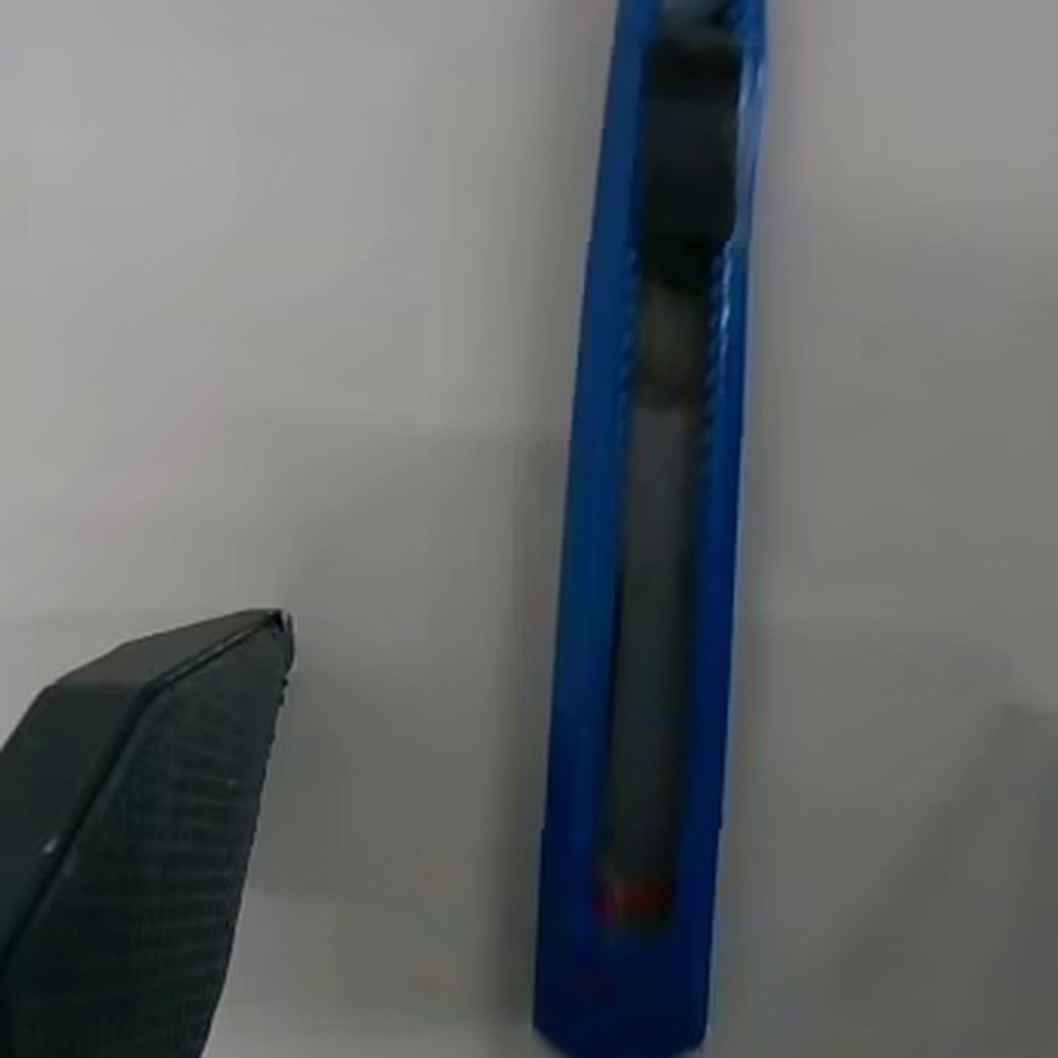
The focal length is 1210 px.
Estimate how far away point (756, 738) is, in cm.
11.2
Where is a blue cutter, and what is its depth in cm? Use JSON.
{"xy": [658, 386], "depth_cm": 11.0}
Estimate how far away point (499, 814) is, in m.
0.109
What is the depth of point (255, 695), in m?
0.091
